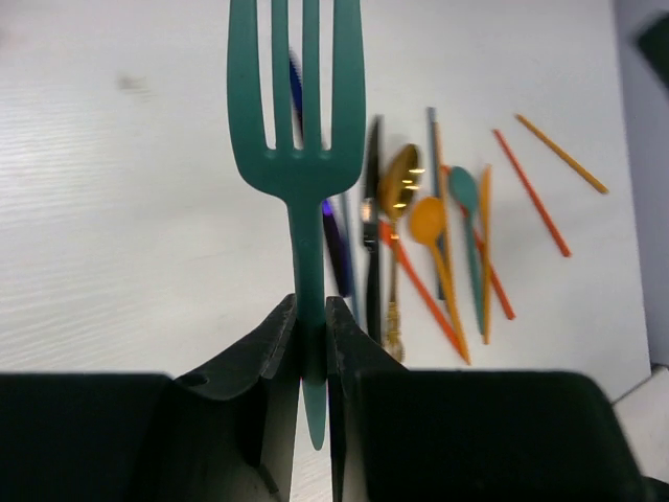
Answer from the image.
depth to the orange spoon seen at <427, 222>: 37.7 cm.
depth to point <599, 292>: 53.1 cm.
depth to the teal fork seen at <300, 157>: 11.1 cm.
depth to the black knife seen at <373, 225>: 35.9 cm.
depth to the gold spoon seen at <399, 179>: 34.6 cm.
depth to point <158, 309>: 28.0 cm.
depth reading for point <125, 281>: 27.0 cm.
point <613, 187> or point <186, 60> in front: Point <186, 60>.
